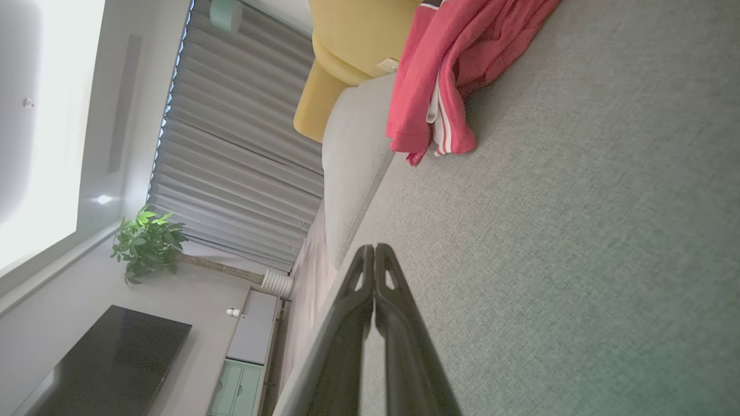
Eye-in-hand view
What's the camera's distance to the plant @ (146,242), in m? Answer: About 3.04m
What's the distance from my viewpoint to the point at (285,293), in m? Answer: About 3.50m
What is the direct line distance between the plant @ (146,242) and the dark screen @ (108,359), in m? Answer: About 1.34m
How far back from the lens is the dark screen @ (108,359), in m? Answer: About 2.04m
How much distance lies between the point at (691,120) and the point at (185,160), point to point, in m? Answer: About 4.32m
